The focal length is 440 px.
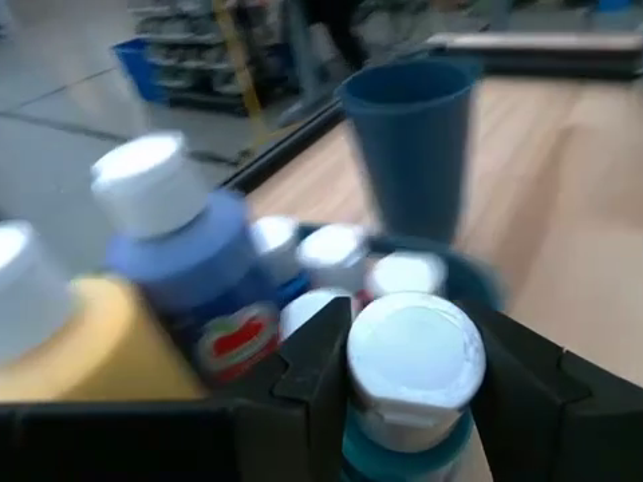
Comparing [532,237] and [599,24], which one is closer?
[532,237]

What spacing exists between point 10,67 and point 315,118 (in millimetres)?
5459

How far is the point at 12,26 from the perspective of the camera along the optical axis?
4.60 meters

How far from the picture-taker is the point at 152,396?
129mm

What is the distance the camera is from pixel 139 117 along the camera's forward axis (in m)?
3.34

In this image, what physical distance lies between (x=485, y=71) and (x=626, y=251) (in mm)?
367

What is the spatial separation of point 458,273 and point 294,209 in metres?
0.23

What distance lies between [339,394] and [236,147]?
2.63m

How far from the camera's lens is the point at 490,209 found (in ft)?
1.13

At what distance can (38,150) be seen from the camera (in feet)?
10.48

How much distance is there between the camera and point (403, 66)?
28.6 centimetres

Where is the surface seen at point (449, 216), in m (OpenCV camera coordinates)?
(0.086, -0.017, 0.284)

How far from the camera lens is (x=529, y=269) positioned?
0.929 feet

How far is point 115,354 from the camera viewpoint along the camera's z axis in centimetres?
11.6

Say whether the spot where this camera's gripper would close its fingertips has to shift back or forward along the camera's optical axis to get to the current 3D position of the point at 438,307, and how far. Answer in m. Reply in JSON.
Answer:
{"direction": "back", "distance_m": 0.022}

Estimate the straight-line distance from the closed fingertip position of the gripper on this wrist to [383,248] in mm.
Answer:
110

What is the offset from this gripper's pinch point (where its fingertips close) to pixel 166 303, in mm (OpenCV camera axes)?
(-70, 0, 33)

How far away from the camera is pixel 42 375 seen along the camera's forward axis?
0.11 meters

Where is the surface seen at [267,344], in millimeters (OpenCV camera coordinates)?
(-20, 39, 166)

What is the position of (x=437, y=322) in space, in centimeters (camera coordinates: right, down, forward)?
(2.3, 1.6, 8.3)

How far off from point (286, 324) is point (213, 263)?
3.6 centimetres

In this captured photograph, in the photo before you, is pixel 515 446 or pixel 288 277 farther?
pixel 288 277

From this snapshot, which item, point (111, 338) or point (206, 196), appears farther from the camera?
point (206, 196)

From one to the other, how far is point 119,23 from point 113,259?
516.4 centimetres

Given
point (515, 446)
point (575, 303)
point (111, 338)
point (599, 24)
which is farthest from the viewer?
point (599, 24)

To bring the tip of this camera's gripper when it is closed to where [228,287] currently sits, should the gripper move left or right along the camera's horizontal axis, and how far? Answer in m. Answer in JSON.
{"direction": "left", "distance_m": 0.052}

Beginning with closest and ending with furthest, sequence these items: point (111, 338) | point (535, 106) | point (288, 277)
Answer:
point (111, 338)
point (288, 277)
point (535, 106)
